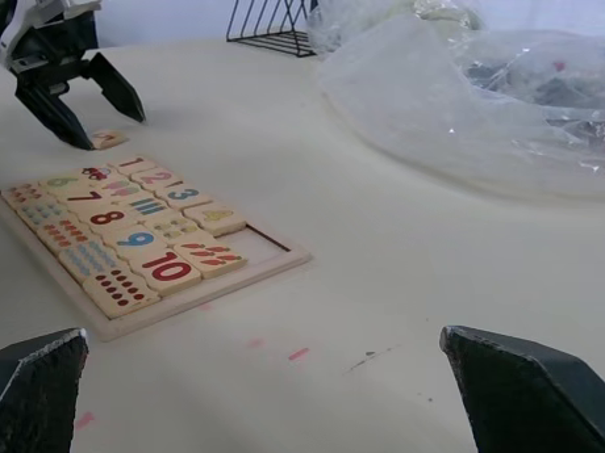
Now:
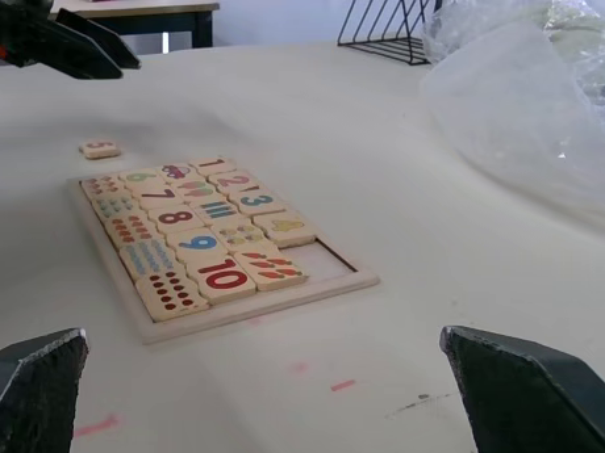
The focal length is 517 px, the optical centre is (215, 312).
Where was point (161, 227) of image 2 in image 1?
[95, 229]
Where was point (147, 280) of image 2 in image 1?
[94, 280]
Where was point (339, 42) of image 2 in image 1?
[228, 38]
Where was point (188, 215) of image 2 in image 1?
[120, 215]
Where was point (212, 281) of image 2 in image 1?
[158, 274]
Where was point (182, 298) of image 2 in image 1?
[132, 293]
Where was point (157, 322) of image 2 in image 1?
[112, 319]
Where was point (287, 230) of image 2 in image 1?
[218, 219]
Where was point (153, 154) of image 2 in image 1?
[69, 158]
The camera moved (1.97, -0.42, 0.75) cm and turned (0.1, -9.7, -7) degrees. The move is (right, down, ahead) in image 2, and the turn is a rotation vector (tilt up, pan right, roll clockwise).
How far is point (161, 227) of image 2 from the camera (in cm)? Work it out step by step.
Match in image 1: (95, 229)
Lens distortion: small
Without the rotation = (95, 229) rotated by (-0.1, 9.7, 7) degrees = (195, 223)
Parallax in x = 195 - 161 = 34 px
Pixels from centre = 195 - 215 = -20 px
Depth = (focal length × move right - pixels from centre × move ahead) / parallax = (517 × 1.97 - (-20) × 0.75) / 34 = (1018.49 - (-15)) / 34 = 1033.49 / 34 = 30.4 cm
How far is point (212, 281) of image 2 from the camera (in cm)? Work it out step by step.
Match in image 1: (158, 274)
Lens distortion: small
Without the rotation = (158, 274) rotated by (-0.1, 9.7, 7) degrees = (251, 274)
Parallax in x = 251 - 212 = 39 px
Pixels from centre = 251 - 215 = 36 px
Depth = (focal length × move right - pixels from centre × move ahead) / parallax = (517 × 1.97 - 36 × 0.75) / 39 = (1018.49 - 27) / 39 = 991.49 / 39 = 25.4 cm
